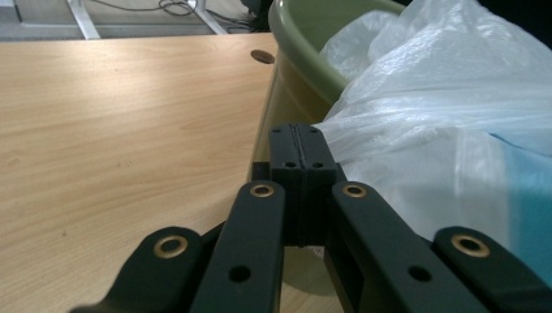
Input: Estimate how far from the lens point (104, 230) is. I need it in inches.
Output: 9.3
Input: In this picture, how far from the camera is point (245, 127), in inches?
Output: 15.0
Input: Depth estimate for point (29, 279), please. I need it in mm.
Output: 200
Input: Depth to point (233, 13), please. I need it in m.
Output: 2.136
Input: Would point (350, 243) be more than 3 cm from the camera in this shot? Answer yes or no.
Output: Yes.
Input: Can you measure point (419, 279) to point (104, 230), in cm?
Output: 25.5
